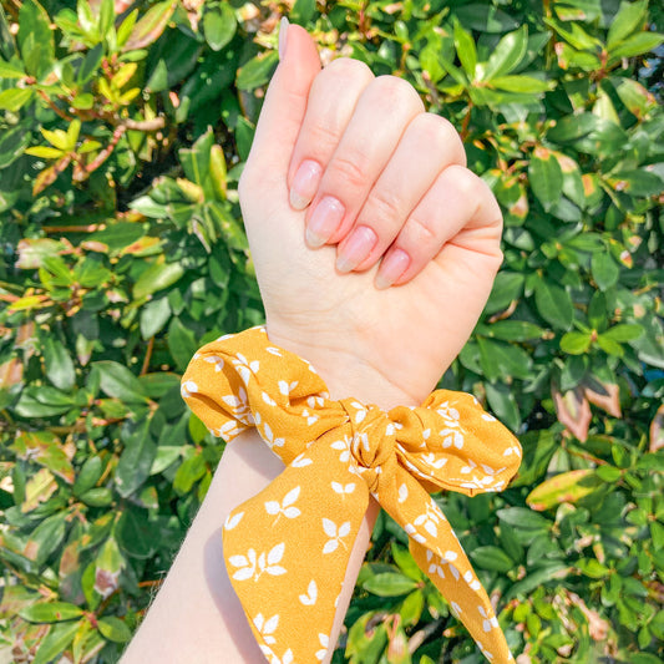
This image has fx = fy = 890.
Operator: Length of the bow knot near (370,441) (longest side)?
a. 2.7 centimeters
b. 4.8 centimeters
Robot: a
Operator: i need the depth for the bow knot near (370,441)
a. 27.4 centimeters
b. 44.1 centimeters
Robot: a
